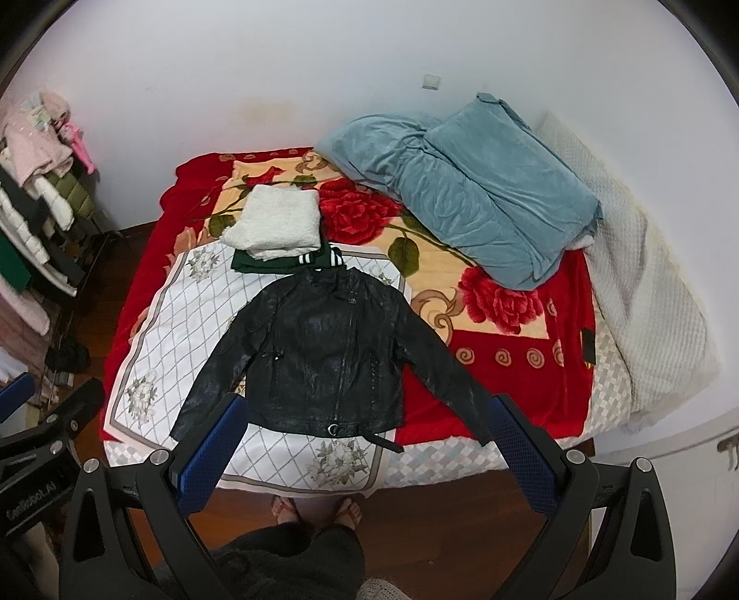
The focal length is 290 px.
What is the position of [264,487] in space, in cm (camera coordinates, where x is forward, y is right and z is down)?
(57.5, -26.3, 45.2)

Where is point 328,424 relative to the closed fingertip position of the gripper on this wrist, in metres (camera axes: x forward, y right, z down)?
(0.498, -0.097, 0.239)

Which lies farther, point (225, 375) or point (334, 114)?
point (334, 114)

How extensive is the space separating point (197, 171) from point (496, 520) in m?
2.175

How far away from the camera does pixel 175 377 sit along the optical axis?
65.9 centimetres

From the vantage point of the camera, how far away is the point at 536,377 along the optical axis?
74.7cm

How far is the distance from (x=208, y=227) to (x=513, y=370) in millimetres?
1206

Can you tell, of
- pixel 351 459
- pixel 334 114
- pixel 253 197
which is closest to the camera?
pixel 351 459

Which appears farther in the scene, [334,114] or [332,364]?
[334,114]

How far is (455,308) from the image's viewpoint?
853 mm

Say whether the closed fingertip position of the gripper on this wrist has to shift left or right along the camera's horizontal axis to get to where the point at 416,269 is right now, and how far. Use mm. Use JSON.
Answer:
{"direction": "right", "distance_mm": 158}

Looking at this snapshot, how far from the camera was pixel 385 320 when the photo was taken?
0.780 m

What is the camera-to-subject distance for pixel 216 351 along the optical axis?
2.338 ft

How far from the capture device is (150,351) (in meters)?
0.683

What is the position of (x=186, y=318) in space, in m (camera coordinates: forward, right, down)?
(0.758, -0.577, 0.029)

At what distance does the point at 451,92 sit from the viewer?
3.454ft

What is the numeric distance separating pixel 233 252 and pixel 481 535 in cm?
150.7

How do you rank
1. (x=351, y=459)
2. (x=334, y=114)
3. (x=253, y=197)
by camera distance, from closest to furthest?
1. (x=351, y=459)
2. (x=253, y=197)
3. (x=334, y=114)

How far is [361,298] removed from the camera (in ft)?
2.677

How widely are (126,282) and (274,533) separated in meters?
1.592

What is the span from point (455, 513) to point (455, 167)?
136.5 cm

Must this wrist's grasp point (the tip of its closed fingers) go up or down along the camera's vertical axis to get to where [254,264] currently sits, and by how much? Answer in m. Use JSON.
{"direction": "up", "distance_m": 0.179}

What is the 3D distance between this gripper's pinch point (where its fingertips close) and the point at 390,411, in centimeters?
57.1

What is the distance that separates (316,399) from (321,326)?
20.6 cm

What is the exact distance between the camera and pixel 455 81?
996 millimetres

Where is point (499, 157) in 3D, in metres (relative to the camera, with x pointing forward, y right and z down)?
(0.864, 0.488, -0.568)

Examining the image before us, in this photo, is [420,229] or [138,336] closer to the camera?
[138,336]
